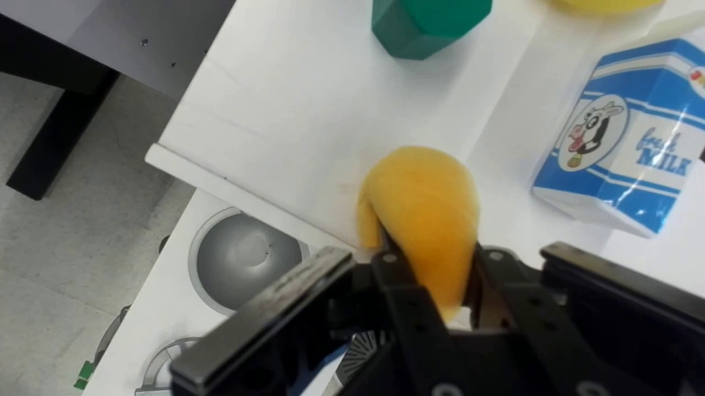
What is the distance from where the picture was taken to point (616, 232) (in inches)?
8.44

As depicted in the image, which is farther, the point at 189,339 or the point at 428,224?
the point at 189,339

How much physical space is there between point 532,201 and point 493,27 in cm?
8.8

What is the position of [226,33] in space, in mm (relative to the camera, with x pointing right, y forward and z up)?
(-54, 172, 70)

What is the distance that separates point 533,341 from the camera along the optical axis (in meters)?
0.085

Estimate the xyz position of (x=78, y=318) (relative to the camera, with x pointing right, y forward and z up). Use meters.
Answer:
(-0.669, 0.988, -0.294)

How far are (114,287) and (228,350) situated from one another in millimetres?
1083

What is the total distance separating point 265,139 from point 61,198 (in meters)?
1.004

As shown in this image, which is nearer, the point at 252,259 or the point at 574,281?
the point at 574,281

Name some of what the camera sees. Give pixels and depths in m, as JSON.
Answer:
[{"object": "yellow plush toy", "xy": [426, 193], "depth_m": 0.149}, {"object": "sink", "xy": [242, 270], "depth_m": 0.603}]

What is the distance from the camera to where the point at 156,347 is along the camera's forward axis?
0.561m

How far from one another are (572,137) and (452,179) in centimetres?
7.9

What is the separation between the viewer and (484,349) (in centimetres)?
8.9

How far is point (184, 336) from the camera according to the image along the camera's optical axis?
56.6cm

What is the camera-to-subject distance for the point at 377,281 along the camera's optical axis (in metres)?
0.116

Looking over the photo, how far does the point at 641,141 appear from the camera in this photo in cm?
16.5

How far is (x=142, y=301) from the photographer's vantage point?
55.2 cm

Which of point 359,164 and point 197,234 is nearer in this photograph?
point 359,164
